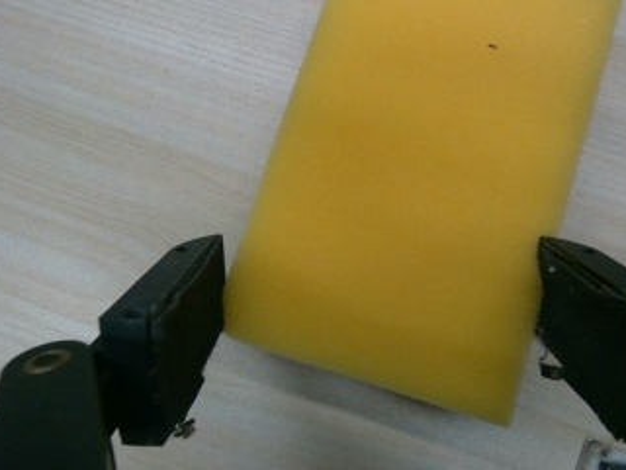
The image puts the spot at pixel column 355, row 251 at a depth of 9.4 cm.
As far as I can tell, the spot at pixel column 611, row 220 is 12.2 cm from the camera.
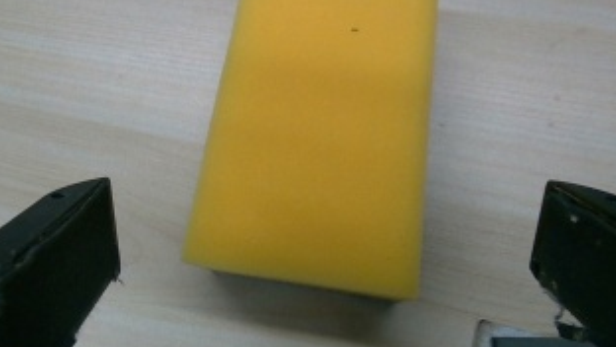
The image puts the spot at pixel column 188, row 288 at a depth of 15.7 cm.
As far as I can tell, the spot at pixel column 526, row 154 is 16.3 cm from the camera.
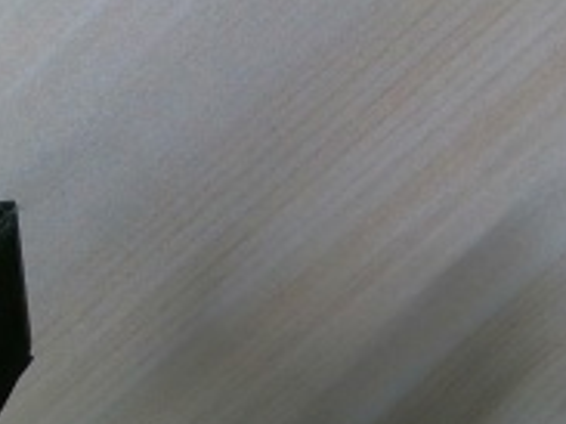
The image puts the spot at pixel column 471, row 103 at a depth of 12.7 cm.
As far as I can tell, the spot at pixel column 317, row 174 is 12.9 cm from the camera.
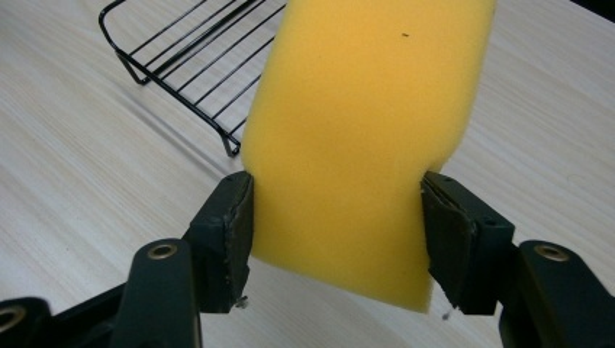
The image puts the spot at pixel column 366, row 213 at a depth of 9.6 cm.
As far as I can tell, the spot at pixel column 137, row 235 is 22.0 cm from the camera.
